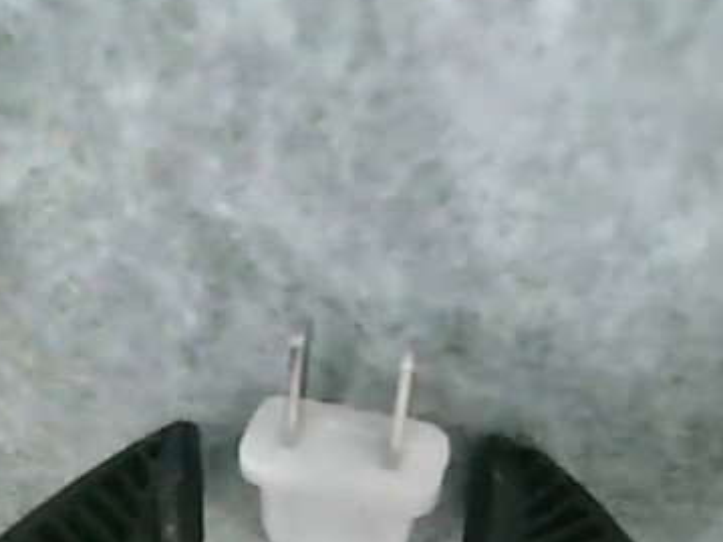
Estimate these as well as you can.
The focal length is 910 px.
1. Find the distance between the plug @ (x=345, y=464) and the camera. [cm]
around 12.1 centimetres
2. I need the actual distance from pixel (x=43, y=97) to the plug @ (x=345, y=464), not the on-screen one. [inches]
around 2.4 inches
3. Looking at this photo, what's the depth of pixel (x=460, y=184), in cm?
around 11.1 centimetres
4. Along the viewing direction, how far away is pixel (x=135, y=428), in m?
around 0.130 metres
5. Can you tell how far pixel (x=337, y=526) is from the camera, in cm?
around 12.3 centimetres
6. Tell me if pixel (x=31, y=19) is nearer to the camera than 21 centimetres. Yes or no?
yes
